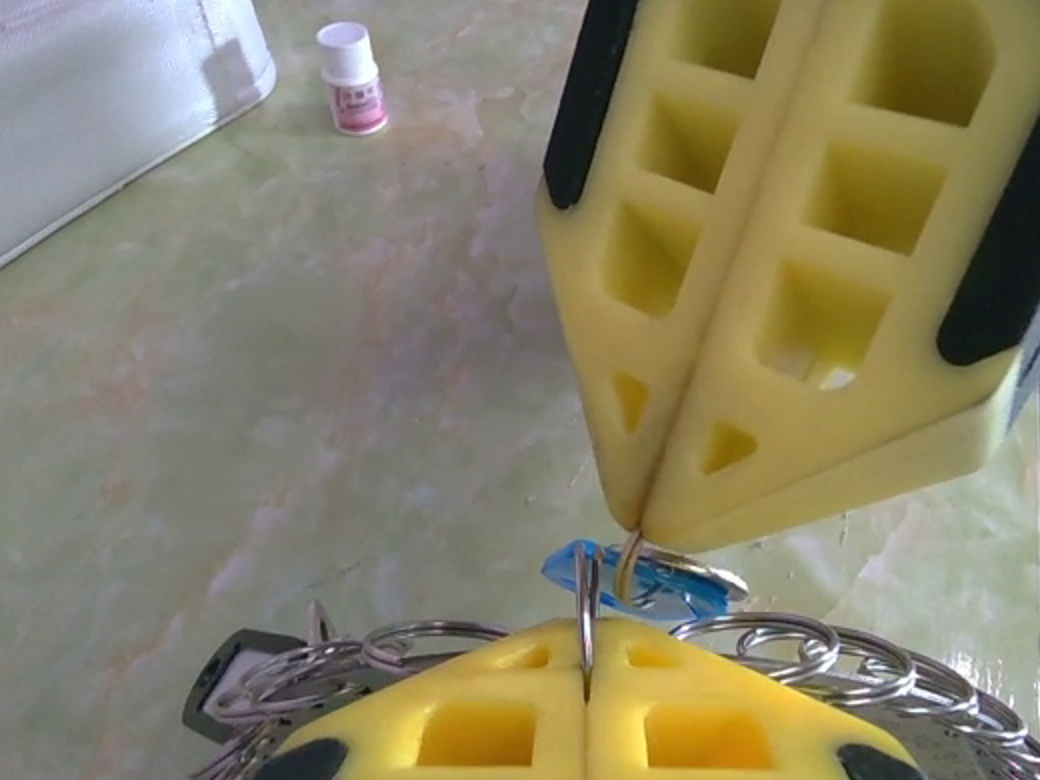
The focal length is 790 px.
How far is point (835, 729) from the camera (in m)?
0.07
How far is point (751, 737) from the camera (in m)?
0.07
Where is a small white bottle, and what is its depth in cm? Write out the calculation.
Location: (349, 71)
Edges: (340, 23), (363, 135)
Size in the image = sqrt((363 - 340)**2 + (135 - 23)**2) = 114 px
Real size ~ 5.6 cm
Depth = focal length * real size / size in the image = 790 * 5.6 / 114 = 38.8 cm
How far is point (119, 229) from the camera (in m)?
0.37
